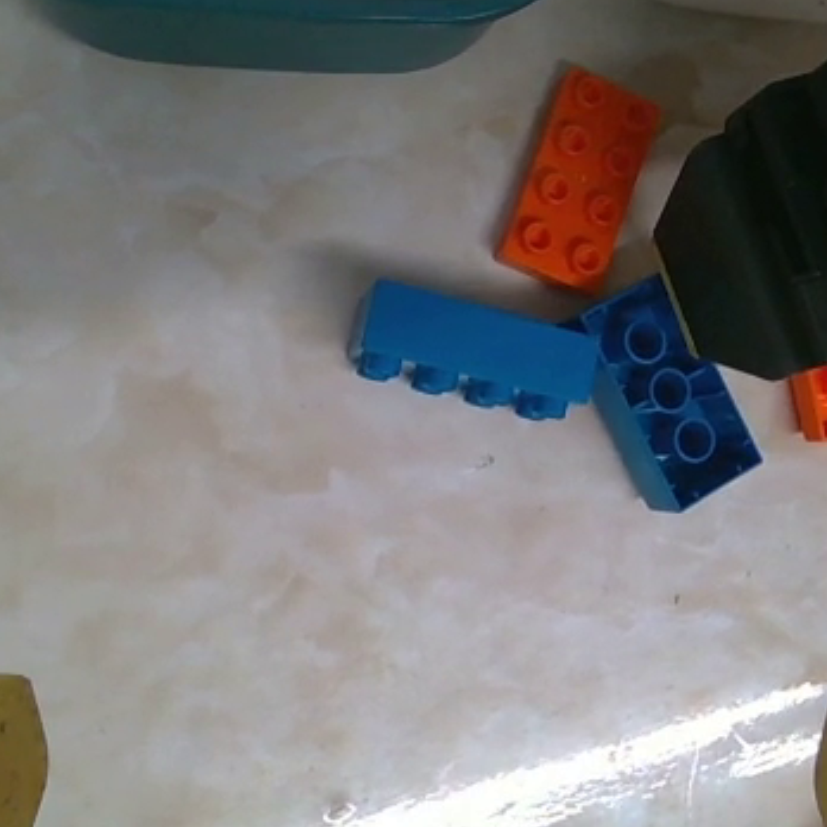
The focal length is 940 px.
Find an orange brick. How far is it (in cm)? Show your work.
Position in the image: (581, 172)
Opposite edges: (542, 280), (613, 83)
Apparent size = √((613 - 542)² + (280 - 83)²) = 209 px
Actual size ≈ 6.6 cm
Depth = focal length · actual size / apparent size = 940 · 6.6 / 209 = 29.7 cm
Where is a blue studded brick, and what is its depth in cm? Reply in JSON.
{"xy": [666, 393], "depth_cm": 27.3}
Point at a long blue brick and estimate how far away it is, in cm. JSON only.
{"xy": [474, 352], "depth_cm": 24.9}
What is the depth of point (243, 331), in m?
0.267
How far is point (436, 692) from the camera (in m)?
0.272
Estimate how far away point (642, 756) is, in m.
0.284
